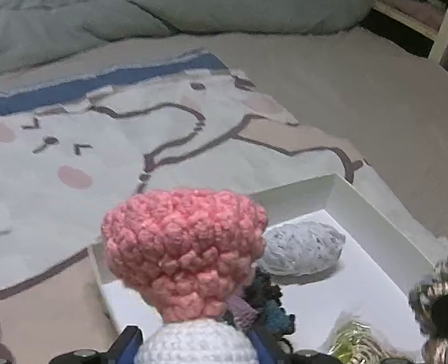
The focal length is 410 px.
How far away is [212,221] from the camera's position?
0.127m

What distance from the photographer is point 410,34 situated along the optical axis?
1.070 metres

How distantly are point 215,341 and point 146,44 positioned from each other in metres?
0.732

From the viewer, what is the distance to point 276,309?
0.278 m

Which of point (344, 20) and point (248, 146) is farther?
point (344, 20)

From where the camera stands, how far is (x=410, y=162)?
618mm

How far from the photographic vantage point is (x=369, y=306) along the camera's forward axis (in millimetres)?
351

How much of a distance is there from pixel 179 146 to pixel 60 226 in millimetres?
184

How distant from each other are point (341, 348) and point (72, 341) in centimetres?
20.3

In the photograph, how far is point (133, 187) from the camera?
1.421 feet

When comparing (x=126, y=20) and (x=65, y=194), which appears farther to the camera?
(x=126, y=20)

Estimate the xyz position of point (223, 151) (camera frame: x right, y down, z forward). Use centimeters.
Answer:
(-0.1, -3.8, 50.2)

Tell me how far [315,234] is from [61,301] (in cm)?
22.3

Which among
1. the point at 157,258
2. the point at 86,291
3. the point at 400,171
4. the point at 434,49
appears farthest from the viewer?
the point at 434,49

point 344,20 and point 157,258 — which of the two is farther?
point 344,20

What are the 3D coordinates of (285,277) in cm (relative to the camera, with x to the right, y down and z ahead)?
(5.7, 8.6, 36.4)

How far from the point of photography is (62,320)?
29.1 cm

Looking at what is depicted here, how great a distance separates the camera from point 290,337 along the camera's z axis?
12.37 inches

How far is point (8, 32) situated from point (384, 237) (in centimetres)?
65.4

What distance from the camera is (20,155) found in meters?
0.436

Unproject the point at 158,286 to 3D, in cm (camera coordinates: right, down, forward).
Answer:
(-2.1, 3.4, 12.7)

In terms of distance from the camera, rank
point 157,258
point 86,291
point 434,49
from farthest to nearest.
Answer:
point 434,49
point 86,291
point 157,258

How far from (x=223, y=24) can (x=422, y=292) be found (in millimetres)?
808
